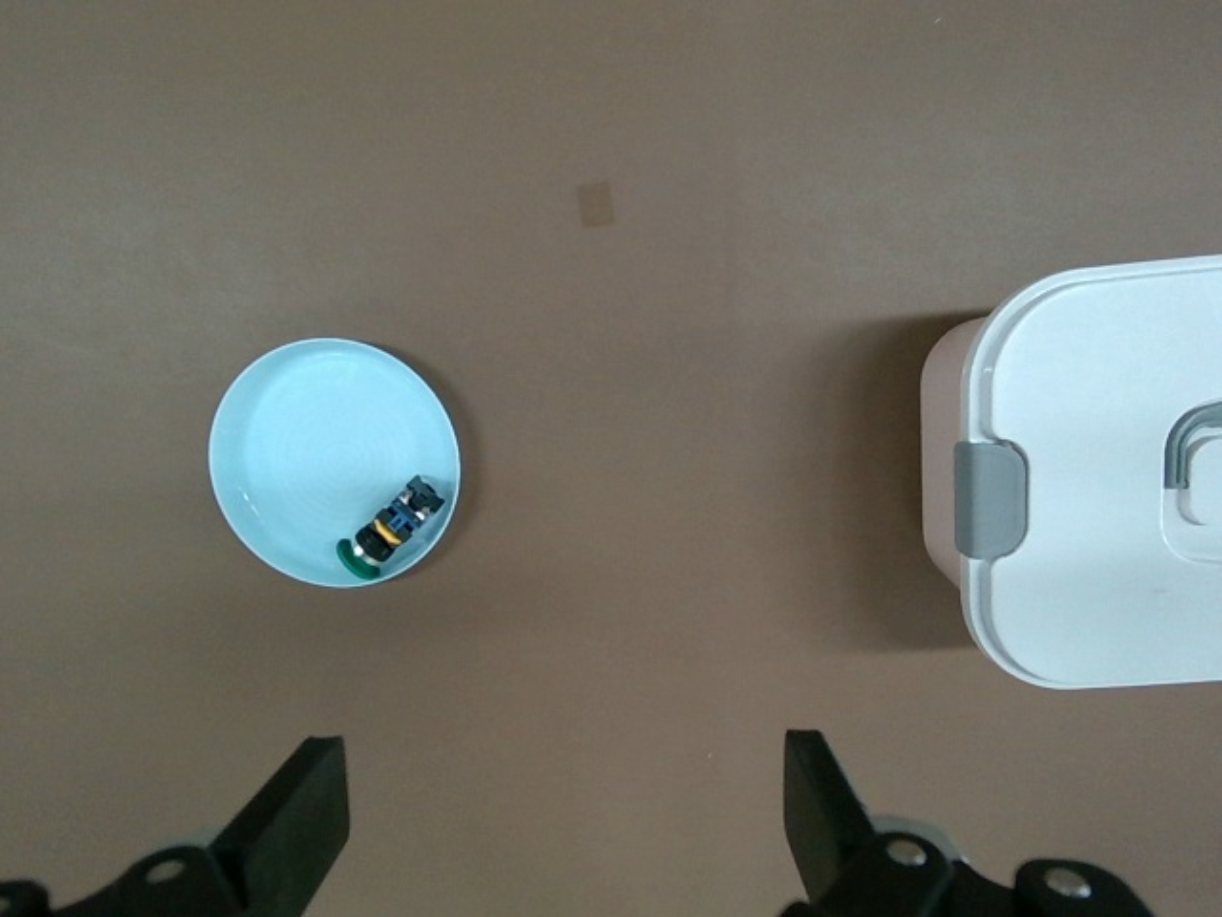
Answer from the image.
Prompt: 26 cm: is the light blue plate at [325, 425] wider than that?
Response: no

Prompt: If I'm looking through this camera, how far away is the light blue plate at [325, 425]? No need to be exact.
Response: ~55 cm

